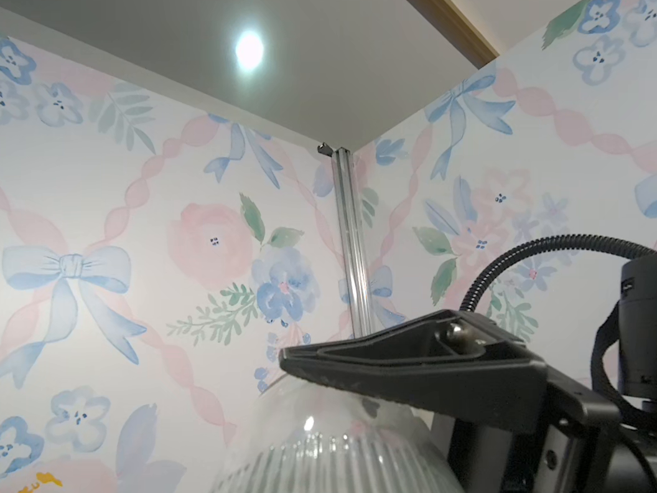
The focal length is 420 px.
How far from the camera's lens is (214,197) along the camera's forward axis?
0.708 meters

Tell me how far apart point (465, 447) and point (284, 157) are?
0.741 meters

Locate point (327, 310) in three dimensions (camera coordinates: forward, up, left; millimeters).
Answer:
(805, -122, 2)

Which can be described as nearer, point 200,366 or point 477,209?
point 200,366

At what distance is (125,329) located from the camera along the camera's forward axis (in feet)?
1.799

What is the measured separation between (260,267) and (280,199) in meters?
0.142

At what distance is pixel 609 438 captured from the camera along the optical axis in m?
0.115

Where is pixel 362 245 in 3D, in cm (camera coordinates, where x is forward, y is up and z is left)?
(88.1, -0.3, -7.1)

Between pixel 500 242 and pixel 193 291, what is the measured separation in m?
0.491

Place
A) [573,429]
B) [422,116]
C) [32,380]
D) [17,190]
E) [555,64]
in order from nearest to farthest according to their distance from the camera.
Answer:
[573,429], [32,380], [17,190], [555,64], [422,116]

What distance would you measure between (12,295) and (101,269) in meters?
0.101

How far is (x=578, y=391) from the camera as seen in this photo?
0.119 m

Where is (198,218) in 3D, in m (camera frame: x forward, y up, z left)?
(0.675, 0.038, 0.206)

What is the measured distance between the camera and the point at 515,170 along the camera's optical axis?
2.243ft

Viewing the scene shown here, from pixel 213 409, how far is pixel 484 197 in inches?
21.28

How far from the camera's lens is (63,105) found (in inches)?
23.02

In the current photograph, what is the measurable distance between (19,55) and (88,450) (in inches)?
18.56

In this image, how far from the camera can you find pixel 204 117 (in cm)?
74.1

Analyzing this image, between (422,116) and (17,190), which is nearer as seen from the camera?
(17,190)

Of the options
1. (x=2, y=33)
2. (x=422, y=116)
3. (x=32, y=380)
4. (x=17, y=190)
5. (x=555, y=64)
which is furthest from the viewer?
(x=422, y=116)

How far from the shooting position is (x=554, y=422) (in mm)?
125

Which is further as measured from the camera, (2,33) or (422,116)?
(422,116)

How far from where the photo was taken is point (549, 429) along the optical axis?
12.7 centimetres
